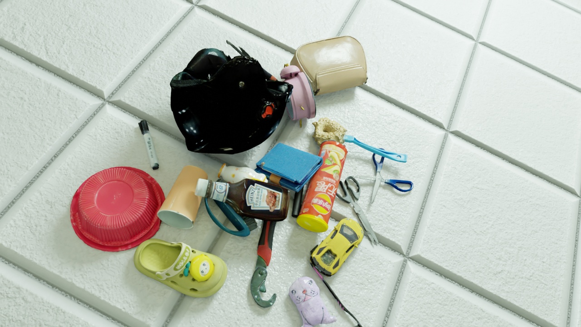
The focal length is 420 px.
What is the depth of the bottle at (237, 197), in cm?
87.0
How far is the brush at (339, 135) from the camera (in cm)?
104.9
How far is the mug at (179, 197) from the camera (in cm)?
89.3
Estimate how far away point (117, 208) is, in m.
0.83
